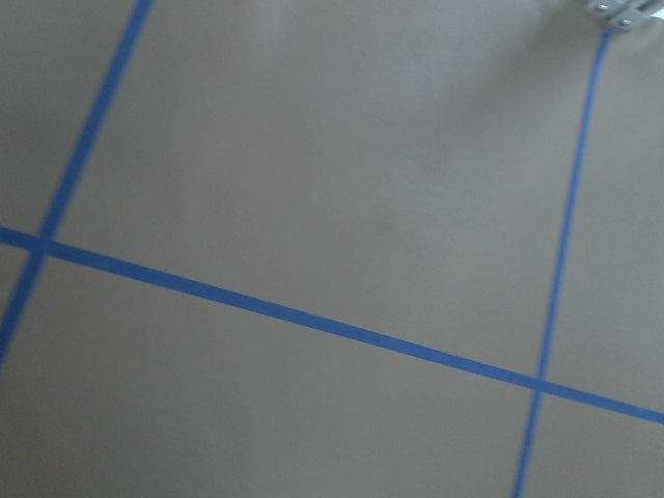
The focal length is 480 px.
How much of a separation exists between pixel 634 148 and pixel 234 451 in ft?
1.468

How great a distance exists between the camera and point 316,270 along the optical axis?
0.352 metres

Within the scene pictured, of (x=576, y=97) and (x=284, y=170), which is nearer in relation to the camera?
(x=284, y=170)

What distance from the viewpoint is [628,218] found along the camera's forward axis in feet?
1.474

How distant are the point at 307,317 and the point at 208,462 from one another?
11.5 cm

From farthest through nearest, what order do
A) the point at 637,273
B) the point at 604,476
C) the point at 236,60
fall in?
the point at 637,273
the point at 604,476
the point at 236,60

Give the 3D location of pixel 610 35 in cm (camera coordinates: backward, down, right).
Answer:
(-46.8, -21.1, 27.2)

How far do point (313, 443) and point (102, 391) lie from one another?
144mm

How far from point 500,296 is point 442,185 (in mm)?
103

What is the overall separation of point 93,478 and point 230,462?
0.272 feet

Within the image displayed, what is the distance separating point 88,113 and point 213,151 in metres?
0.083

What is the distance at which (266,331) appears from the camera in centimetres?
33.6

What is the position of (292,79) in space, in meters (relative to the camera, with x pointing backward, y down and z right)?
(-0.363, -0.129, -0.030)

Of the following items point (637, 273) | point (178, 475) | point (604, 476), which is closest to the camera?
point (178, 475)

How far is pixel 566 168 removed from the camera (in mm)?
434

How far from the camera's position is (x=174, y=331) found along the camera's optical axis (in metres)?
0.318

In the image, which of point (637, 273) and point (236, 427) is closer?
point (236, 427)

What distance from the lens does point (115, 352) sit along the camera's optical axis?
306 millimetres

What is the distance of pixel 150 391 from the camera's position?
1.016 ft

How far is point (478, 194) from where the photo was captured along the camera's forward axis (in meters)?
0.402

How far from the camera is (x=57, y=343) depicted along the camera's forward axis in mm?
297

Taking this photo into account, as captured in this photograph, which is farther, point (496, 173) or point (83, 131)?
point (496, 173)

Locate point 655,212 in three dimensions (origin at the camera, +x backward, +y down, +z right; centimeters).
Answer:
(-46.1, -3.7, 31.0)
